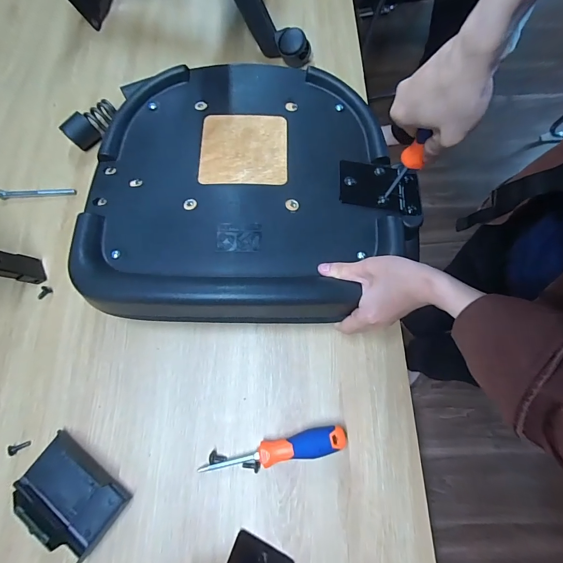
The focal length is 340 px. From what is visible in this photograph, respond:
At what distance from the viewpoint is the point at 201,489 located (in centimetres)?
43.3

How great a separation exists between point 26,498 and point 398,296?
1.656 ft

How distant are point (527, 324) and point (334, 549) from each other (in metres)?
0.34

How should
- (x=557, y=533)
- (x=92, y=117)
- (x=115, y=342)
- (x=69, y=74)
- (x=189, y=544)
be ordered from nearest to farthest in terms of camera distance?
(x=189, y=544)
(x=115, y=342)
(x=92, y=117)
(x=69, y=74)
(x=557, y=533)

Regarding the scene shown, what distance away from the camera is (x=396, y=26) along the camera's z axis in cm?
177.5

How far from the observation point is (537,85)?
160.9 cm

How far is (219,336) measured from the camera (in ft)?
1.58

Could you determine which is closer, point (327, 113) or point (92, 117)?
point (327, 113)

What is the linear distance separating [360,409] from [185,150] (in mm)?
446

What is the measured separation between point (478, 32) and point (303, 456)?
449mm

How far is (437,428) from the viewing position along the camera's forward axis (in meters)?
1.17

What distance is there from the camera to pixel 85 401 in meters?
0.46

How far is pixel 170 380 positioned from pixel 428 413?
102.5 centimetres

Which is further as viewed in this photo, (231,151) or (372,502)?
(231,151)

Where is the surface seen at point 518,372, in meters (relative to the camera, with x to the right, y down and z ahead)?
(0.204, 0.078, 0.294)

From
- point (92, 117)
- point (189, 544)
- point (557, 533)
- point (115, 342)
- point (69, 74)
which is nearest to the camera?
point (189, 544)

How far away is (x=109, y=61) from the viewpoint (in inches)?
26.09

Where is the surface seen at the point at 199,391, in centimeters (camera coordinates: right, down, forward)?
(-11.1, 14.8, 46.5)

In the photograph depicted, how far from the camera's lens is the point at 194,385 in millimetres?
467

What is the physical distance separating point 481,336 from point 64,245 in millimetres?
588

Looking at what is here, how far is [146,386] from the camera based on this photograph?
1.530 ft

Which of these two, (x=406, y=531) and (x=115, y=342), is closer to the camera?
(x=406, y=531)

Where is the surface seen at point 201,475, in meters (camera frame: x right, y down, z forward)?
(-0.102, 0.243, 0.439)
